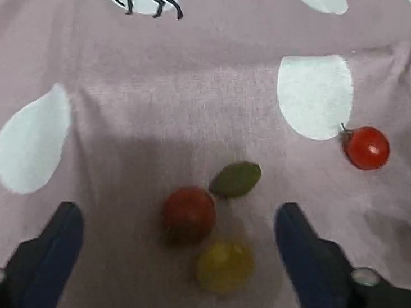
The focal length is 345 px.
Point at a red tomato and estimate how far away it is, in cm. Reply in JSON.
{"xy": [188, 214], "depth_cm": 16.2}
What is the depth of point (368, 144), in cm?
20.4
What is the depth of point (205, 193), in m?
0.17
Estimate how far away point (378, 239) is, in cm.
18.1
